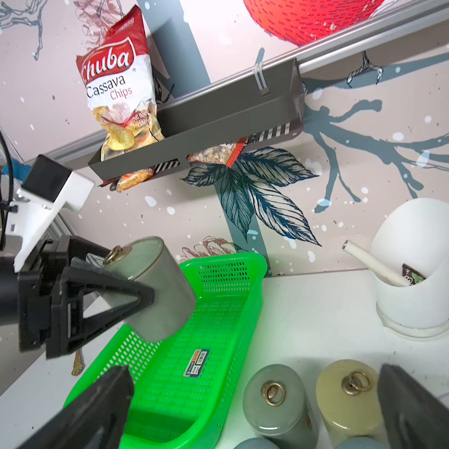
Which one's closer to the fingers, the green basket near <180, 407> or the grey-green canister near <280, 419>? the grey-green canister
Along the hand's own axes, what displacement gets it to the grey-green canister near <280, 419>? right by 30 mm, down by 222 mm, forward by 111 mm
